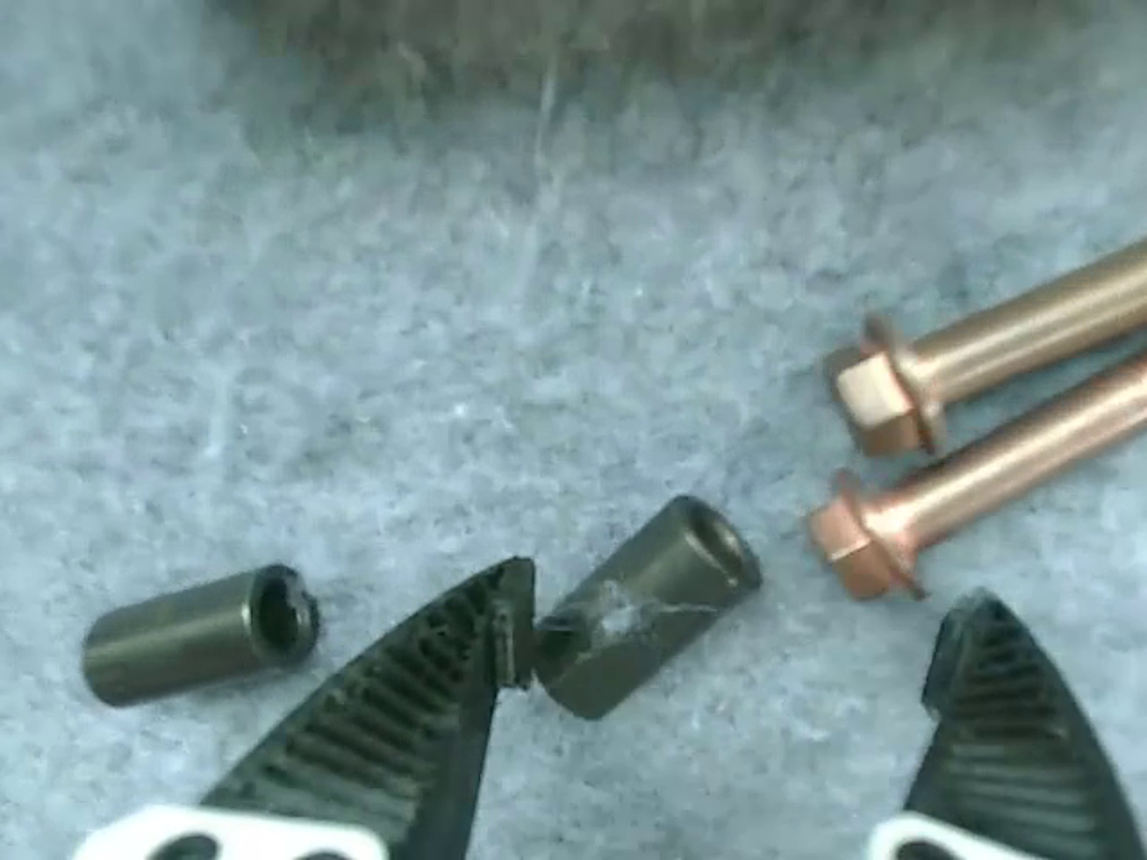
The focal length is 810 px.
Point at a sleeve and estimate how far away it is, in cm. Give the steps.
Location: (649, 608)
Endpoints: (549, 694), (732, 528)
Size in pixels = sqrt((732 - 549)^2 + (694 - 528)^2) = 247 px
Actual size ≈ 3.7 cm
Distance = focal length * actual size / size in pixels = 810 * 3.7 / 247 = 12.1 cm
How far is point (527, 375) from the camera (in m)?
0.123
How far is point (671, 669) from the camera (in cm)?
13.3
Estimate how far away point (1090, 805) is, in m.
0.076
